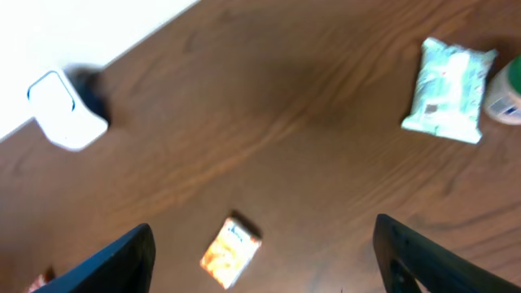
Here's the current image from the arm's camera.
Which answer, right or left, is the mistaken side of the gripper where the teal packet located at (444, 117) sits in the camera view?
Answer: left
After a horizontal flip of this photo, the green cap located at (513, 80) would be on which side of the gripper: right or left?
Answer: left
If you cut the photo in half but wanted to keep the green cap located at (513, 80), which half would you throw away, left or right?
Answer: left
